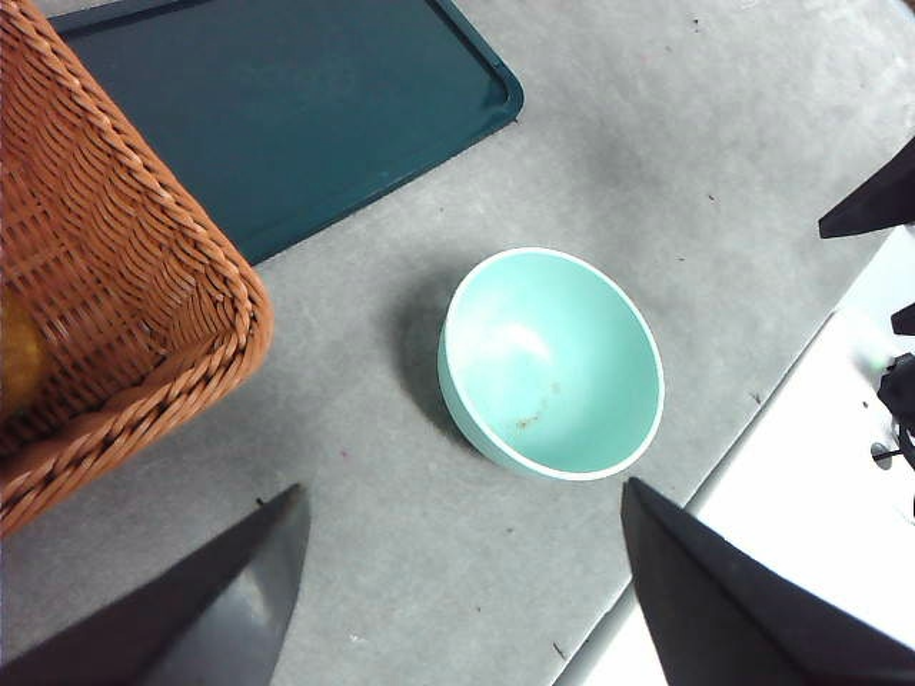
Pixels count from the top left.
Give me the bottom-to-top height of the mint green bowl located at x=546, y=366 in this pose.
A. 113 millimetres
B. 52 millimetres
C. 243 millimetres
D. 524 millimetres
B
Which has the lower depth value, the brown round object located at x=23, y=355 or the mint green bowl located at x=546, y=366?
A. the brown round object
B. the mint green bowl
A
